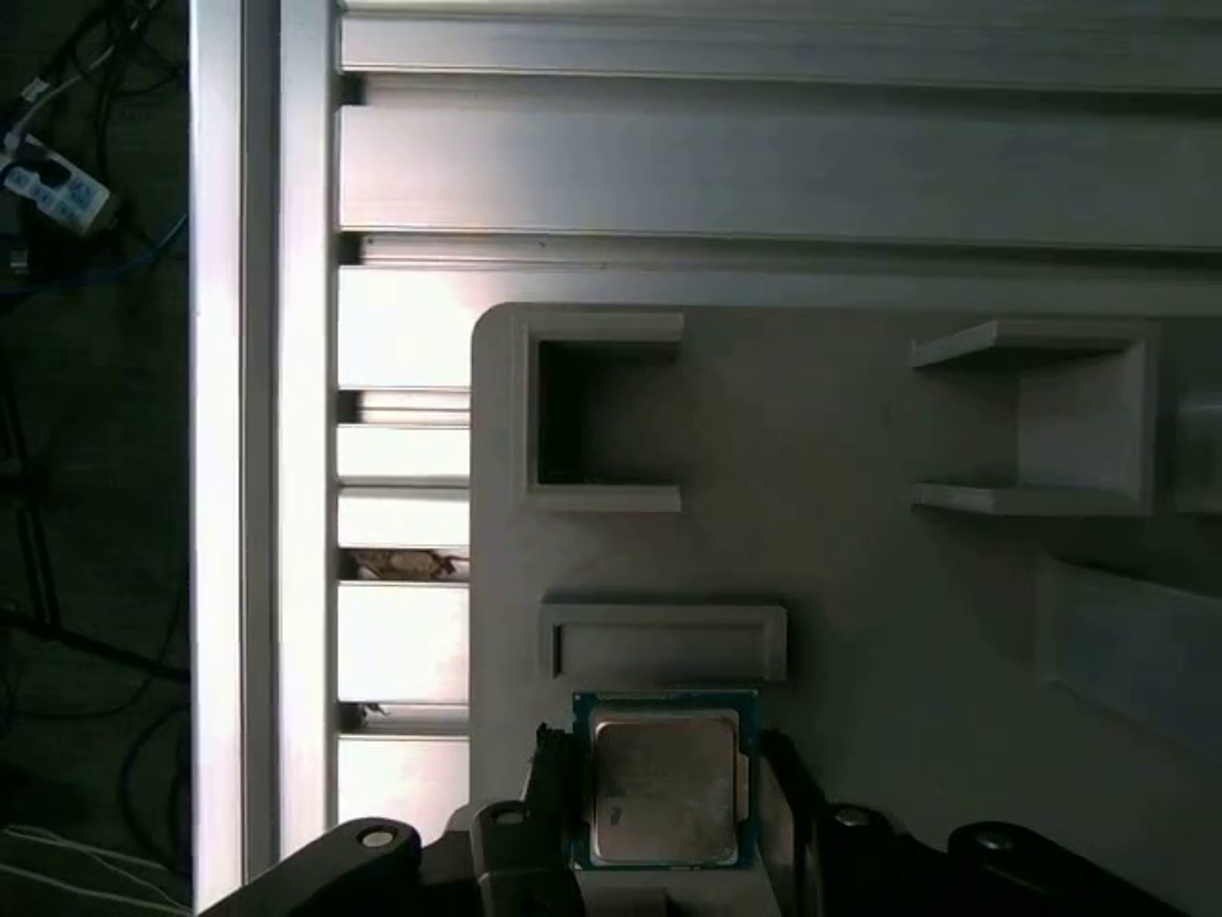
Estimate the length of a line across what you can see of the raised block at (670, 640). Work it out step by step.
True size ≈ 5.8 cm
Edge pixels: (537, 640), (787, 640)
Size in pixels = 787 - 537 = 250 px
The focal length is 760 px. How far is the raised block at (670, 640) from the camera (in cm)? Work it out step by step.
Distance from the camera = focal length · true size / size in pixels = 760 · 5.8 / 250 = 17.6 cm
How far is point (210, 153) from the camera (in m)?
0.18
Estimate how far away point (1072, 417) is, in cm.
16.4
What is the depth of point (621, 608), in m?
0.17
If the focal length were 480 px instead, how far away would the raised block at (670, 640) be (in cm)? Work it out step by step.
Distance from the camera = focal length · true size / size in pixels = 480 · 5.8 / 250 = 11.1 cm
